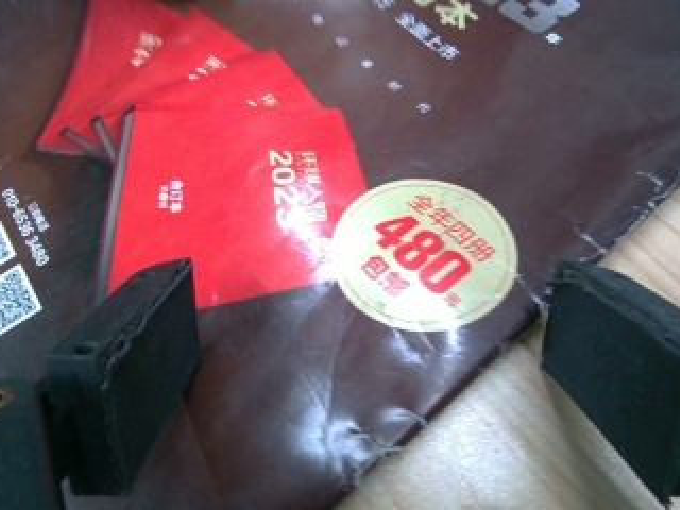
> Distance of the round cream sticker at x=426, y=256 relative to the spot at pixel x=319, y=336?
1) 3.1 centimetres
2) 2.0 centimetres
1
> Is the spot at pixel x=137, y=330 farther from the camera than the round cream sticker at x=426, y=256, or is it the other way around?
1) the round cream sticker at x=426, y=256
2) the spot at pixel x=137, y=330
1
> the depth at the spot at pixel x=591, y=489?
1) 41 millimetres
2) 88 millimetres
2
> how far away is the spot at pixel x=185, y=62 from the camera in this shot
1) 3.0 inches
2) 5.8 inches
2
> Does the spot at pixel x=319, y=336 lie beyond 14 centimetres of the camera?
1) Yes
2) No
2
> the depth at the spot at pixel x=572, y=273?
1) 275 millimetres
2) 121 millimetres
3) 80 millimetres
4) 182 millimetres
3
